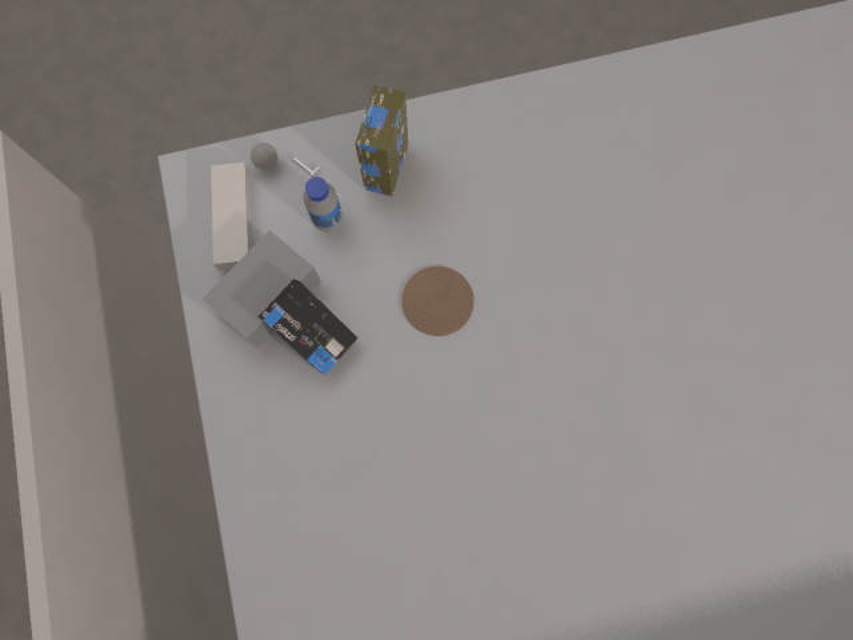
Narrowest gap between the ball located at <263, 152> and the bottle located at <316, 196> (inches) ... 3.3
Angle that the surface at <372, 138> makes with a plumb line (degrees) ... 90
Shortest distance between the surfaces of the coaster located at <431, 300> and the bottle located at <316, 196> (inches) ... 5.2
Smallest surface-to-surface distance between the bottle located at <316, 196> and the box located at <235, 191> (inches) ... 3.4
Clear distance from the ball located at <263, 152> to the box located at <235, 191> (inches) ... 0.4
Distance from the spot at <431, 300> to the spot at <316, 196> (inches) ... 8.3
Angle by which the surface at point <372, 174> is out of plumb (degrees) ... 0
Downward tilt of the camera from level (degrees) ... 75
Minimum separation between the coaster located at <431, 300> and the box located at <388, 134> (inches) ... 4.8
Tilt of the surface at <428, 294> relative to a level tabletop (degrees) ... 0
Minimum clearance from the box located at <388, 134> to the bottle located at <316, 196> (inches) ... 1.8
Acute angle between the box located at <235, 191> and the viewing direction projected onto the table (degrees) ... 6
